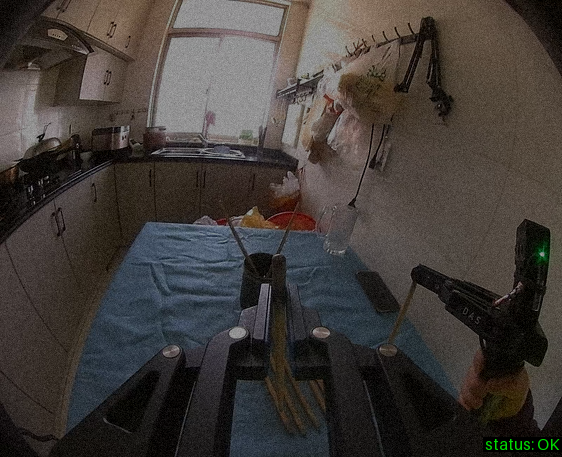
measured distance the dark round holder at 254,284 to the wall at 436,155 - 619 mm.
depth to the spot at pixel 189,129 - 1829 mm.
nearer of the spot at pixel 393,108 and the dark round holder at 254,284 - The dark round holder at 254,284.
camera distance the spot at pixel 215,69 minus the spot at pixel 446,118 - 1153 mm.
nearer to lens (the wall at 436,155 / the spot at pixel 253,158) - The wall at 436,155.
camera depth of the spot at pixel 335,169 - 1067 mm.
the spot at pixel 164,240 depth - 567 mm.
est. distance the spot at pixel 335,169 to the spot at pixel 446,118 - 676 mm.
